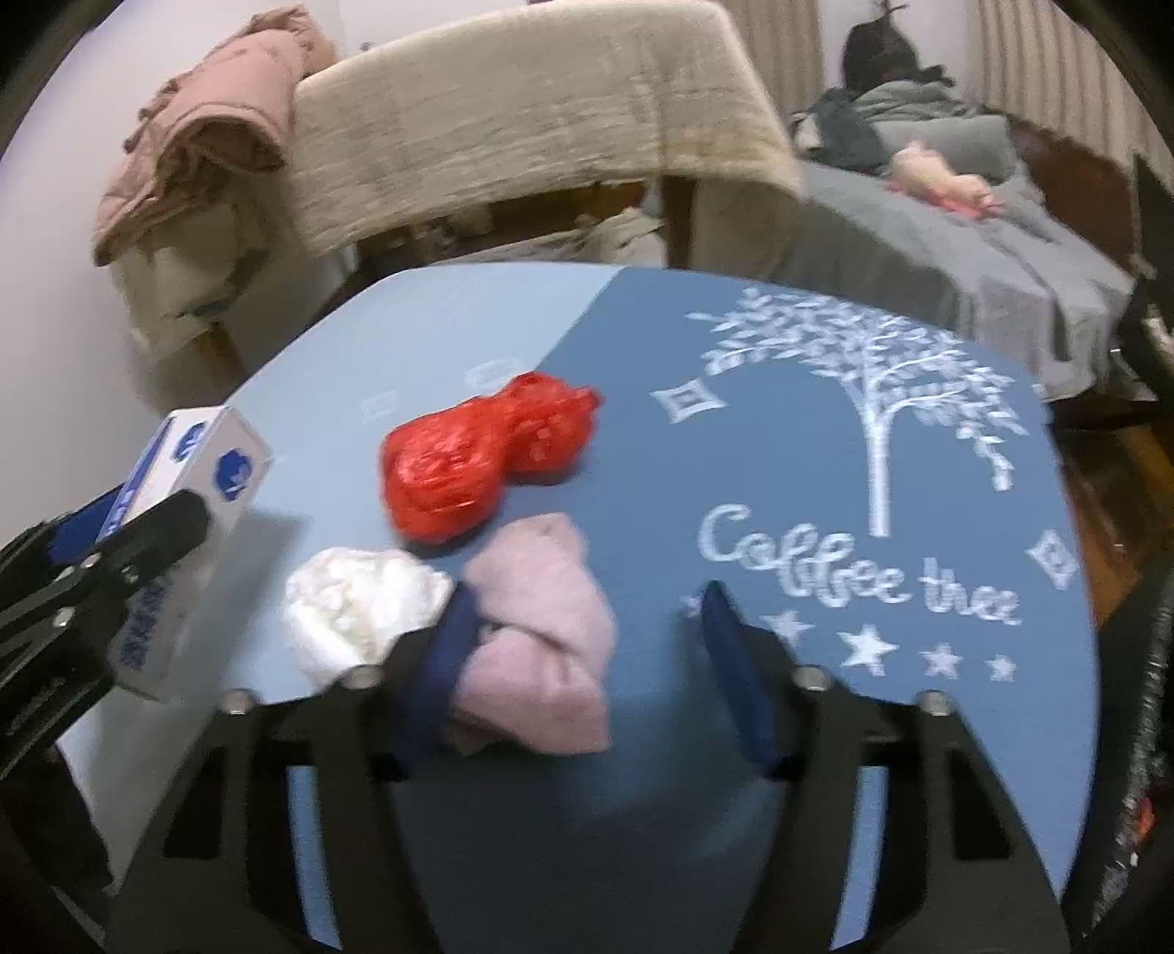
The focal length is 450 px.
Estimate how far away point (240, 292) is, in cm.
46.4
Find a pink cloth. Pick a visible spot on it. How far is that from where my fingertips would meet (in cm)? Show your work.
Where the fingertips would meet: pixel (592, 605), depth ≈ 12.9 cm
Pink cloth: pixel (544, 632), depth ≈ 10.4 cm
Ahead = object depth - fingertip depth = 10.4 - 12.9 = -2.5 cm
Right of the fingertips ≈ -1.2 cm
Down from the fingertips ≈ 0.0 cm
Distance = √(ahead² + right² + down²) = √((-2.5)² + (-1.2)² + 0.0²) = 2.8 cm
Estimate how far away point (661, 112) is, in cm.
41.2
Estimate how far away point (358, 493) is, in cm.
18.7
